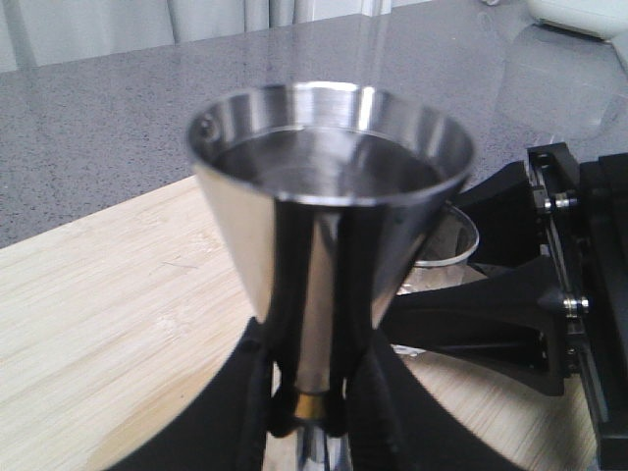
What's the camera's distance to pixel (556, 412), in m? 0.211
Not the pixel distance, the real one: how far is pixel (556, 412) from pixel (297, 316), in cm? 18.3
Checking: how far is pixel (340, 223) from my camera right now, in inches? 2.5
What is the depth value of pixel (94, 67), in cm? 54.3
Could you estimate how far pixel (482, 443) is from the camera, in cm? 6.6
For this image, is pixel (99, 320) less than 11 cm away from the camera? No
